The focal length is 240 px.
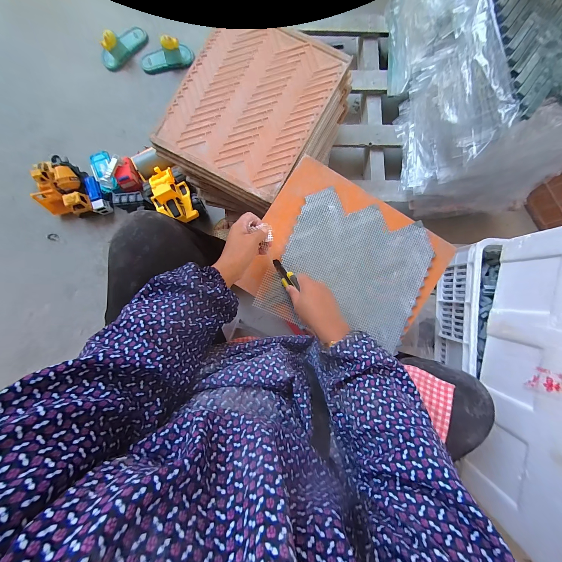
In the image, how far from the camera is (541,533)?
357mm

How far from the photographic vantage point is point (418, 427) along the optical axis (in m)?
0.254

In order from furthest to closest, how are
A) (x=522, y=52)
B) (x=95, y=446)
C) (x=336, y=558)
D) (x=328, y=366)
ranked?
(x=522, y=52) → (x=328, y=366) → (x=95, y=446) → (x=336, y=558)

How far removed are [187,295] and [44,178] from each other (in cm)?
63.7

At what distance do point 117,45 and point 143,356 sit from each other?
91.0 centimetres

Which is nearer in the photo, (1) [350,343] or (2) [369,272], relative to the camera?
(1) [350,343]

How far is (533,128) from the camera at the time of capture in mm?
401

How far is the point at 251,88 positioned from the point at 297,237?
321 millimetres

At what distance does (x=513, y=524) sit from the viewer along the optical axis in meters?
0.390

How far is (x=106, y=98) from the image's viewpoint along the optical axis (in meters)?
0.711

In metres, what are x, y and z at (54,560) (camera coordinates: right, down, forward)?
(-0.114, 0.141, 0.121)

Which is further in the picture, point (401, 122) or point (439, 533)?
point (401, 122)

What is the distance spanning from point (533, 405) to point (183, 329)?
0.559 meters

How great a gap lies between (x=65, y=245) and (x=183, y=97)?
1.794 ft

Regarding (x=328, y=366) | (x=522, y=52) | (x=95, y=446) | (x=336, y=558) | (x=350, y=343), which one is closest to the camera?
(x=336, y=558)

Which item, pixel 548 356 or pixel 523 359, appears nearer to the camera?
pixel 548 356

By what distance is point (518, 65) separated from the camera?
390 mm

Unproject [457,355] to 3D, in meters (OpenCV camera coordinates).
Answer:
(0.421, 0.179, 0.588)

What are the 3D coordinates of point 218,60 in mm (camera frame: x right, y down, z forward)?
(-127, -444, 488)

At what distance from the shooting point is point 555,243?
0.412 metres

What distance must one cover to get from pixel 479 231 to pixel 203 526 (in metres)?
0.970

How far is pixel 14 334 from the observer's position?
2.092 feet

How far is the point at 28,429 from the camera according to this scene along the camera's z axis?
173 mm
